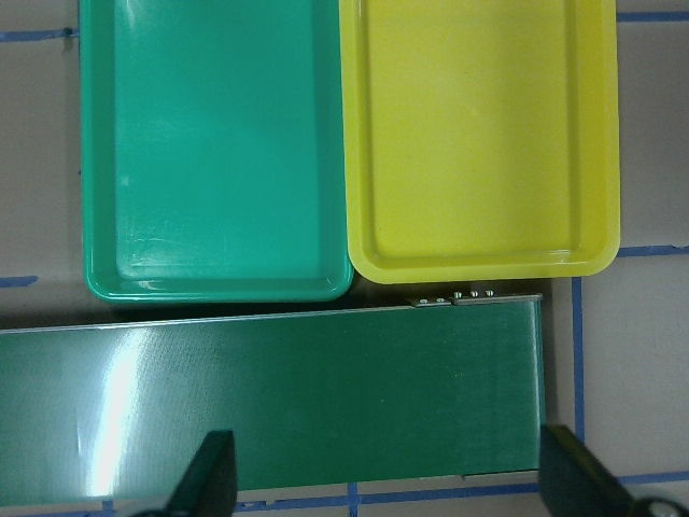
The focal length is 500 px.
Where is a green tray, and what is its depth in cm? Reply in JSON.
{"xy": [213, 172], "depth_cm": 49.2}
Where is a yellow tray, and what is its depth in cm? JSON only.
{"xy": [481, 148], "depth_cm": 50.5}
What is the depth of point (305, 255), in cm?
49.9
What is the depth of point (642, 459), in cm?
52.5
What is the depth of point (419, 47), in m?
0.497
